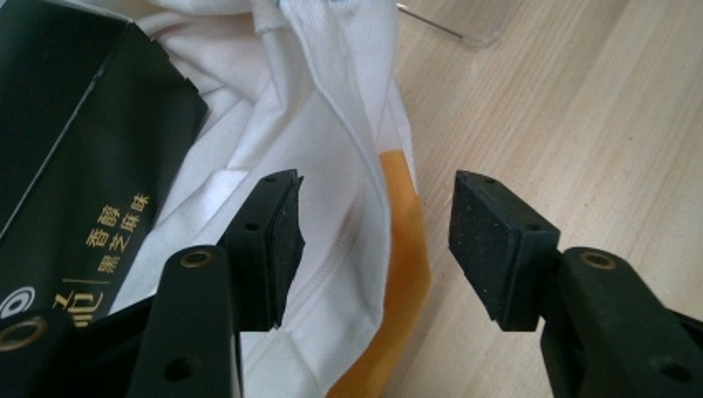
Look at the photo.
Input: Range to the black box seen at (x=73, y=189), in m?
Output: 0.109 metres
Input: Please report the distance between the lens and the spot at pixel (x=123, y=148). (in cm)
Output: 12.2 centimetres
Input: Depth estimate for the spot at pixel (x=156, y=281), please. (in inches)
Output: 5.5 inches
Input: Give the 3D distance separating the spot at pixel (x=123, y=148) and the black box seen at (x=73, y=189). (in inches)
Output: 0.8 inches
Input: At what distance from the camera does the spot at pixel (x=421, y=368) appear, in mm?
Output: 130 millimetres
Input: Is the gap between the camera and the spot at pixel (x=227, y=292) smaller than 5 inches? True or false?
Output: True
